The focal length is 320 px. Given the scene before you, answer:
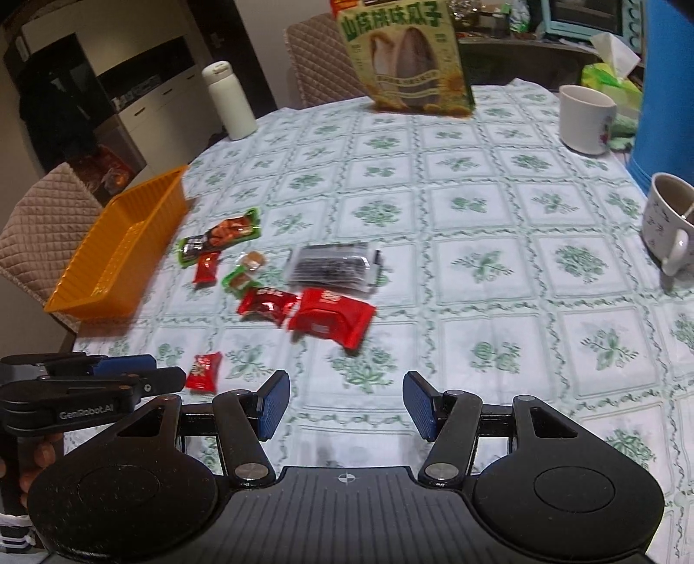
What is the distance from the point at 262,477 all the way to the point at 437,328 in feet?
0.68

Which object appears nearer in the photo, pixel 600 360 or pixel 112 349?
pixel 600 360

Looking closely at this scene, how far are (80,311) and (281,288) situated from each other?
30.5 cm

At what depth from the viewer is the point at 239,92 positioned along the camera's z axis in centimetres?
55.4

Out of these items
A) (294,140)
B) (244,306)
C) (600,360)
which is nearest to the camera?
(600,360)

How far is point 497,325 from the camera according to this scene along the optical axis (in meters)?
0.23

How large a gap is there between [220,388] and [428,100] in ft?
1.67

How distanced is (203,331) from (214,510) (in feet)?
0.94

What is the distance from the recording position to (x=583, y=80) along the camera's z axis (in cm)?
40.9

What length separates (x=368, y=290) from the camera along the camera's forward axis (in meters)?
0.28

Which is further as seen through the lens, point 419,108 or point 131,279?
point 419,108

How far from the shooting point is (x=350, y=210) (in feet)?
1.17

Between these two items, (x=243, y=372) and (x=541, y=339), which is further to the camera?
(x=243, y=372)

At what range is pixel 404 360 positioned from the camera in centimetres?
23.4

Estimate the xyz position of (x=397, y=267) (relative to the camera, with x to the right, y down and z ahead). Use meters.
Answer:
(0.046, -0.030, 0.289)

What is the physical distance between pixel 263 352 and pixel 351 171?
10.51 inches

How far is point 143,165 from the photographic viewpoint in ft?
6.15

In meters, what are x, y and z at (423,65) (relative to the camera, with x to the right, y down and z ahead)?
(0.119, -0.364, 0.397)

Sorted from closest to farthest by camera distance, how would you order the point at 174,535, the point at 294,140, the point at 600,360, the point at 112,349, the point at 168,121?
1. the point at 174,535
2. the point at 600,360
3. the point at 112,349
4. the point at 294,140
5. the point at 168,121

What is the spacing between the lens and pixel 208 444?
22.3 cm

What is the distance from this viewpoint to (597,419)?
0.535ft

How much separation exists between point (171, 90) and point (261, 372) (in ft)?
9.42

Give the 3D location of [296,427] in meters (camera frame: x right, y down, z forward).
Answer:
(-0.037, 0.093, 0.223)
